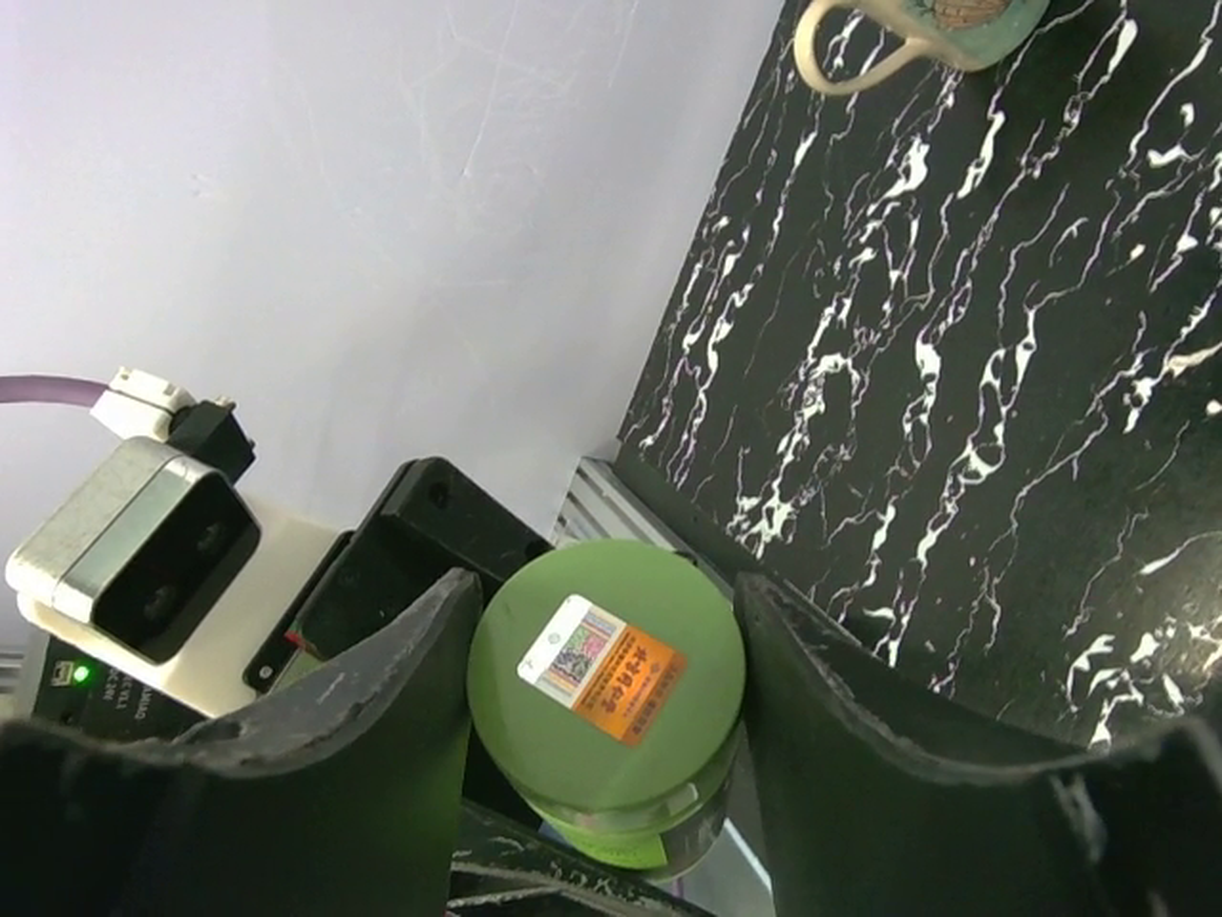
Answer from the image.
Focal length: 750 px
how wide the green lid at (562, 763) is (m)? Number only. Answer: 0.047
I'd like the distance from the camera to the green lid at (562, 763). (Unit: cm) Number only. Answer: 12.1
